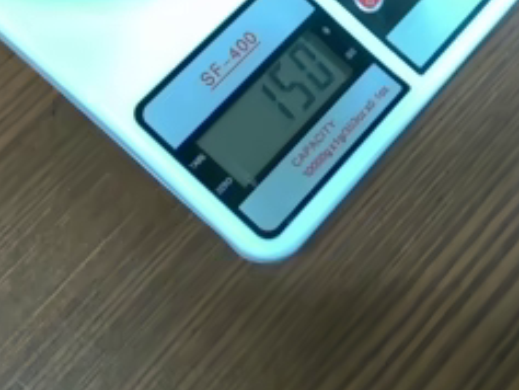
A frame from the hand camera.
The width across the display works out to 0.020 m.
